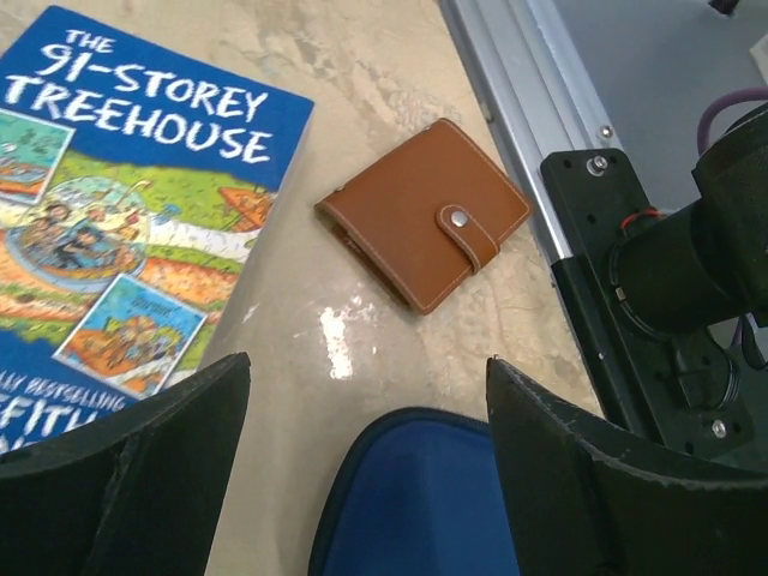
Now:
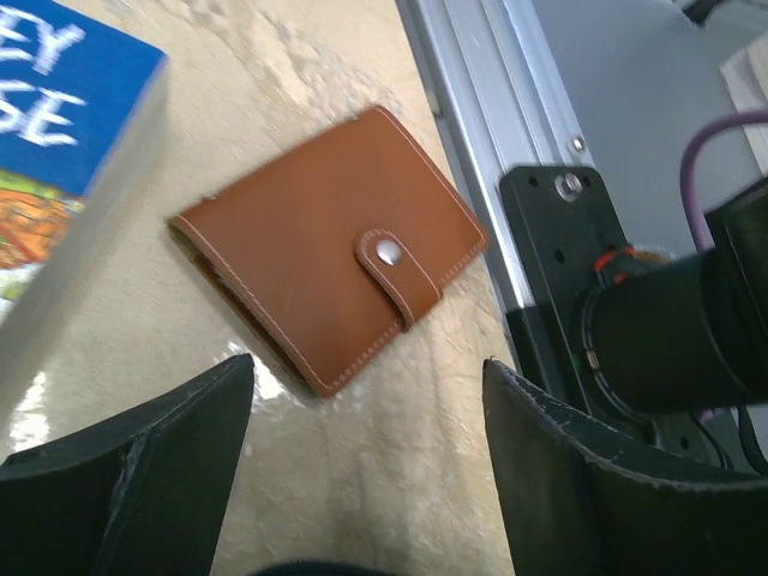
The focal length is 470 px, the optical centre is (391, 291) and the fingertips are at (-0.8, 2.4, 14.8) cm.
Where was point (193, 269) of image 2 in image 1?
[330, 236]
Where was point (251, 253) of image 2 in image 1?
[369, 223]
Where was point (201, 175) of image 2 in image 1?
[329, 176]
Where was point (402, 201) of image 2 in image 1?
[466, 184]
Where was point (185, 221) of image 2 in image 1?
[327, 204]
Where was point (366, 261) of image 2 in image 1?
[444, 225]
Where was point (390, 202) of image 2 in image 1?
[458, 185]
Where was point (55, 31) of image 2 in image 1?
[253, 96]
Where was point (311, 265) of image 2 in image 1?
[407, 229]
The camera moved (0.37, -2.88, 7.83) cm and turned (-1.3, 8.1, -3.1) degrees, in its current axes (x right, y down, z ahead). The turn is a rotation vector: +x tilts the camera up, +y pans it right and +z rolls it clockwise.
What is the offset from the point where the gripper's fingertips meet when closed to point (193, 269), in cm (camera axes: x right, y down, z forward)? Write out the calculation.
Match in image 1: (330, 236)
Lens distortion: small
With the camera's turn undone = (330, 236) rotated by (1.3, -8.1, 3.1) degrees = (264, 218)
Disparity in x = 264 − 193 = 71 px
Pixels from centre = 264 − 391 = -127 px
Depth = (focal length × move right − pixels from centre × move ahead) ÷ disparity = (470 × 0.37 − (-127) × 7.83) ÷ 71 = (173.9 − (-994.41)) ÷ 71 = 1168.31 ÷ 71 = 16.5 cm
Right of the camera = (x − centre x) × depth ÷ focal length = (193 − 391) × 16.5 ÷ 470 = -7.0 cm
Down from the camera = (y − centre y) × depth ÷ focal length = (269 − 291) × 16.5 ÷ 470 = -0.8 cm
Offset = (right, down, depth) − fingertips = (-7.0, -0.8, 16.5) − (-0.8, 2.4, 14.8) = (-6.2, -3.2, 1.7) cm
Between the fingers? no
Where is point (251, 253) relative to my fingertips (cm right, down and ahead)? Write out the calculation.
Match in image 1: (369, 223)
Lens distortion: small
With the camera's turn undone = (369, 223) rotated by (1.3, -8.1, 3.1) degrees = (305, 208)
Disparity in x = 305 − 251 = 54 px
Pixels from centre = 305 − 391 = -86 px
Depth = (focal length × move right − pixels from centre × move ahead) ÷ disparity = (470 × 0.37 − (-86) × 7.83) ÷ 54 = (173.9 − (-673.38)) ÷ 54 = 847.28 ÷ 54 = 15.7 cm
Right of the camera = (x − centre x) × depth ÷ focal length = (251 − 391) × 15.7 ÷ 470 = -4.7 cm
Down from the camera = (y − centre y) × depth ÷ focal length = (253 − 291) × 15.7 ÷ 470 = -1.3 cm
Offset = (right, down, depth) − fingertips = (-4.7, -1.3, 15.7) − (-0.8, 2.4, 14.8) = (-3.9, -3.7, 0.9) cm
Between the fingers? no
